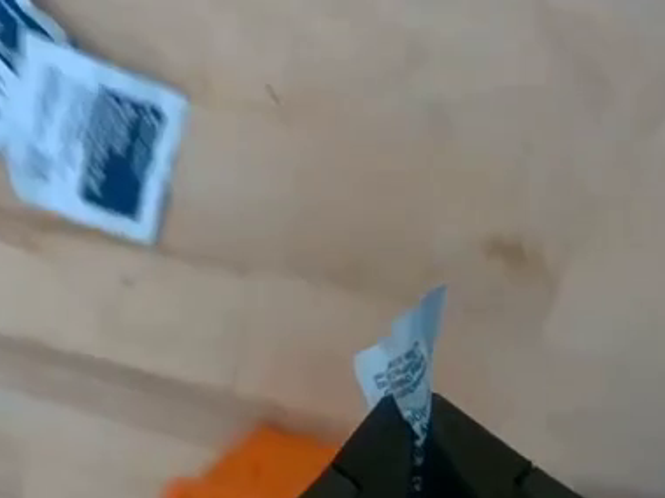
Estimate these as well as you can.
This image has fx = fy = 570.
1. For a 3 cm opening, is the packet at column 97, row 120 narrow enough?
no
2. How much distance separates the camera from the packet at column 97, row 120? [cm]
17.7 cm
